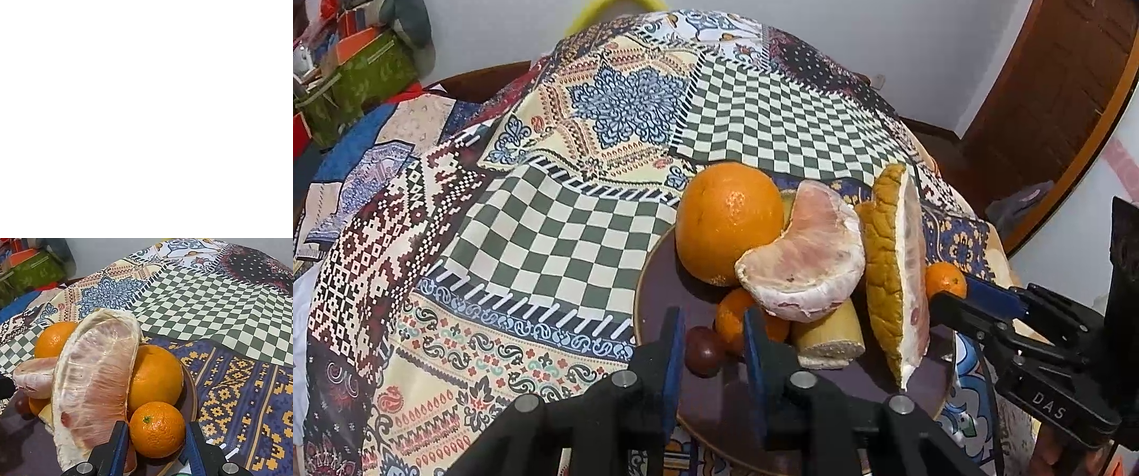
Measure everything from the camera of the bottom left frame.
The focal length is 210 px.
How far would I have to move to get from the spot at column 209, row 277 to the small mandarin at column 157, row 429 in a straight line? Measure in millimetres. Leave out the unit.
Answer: 327
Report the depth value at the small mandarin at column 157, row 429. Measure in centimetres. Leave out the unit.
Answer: 11
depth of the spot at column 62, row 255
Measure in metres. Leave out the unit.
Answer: 1.41
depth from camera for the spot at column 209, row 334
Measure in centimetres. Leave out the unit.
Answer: 24
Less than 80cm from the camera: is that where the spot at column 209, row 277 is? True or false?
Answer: True
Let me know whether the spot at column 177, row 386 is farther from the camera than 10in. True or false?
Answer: False
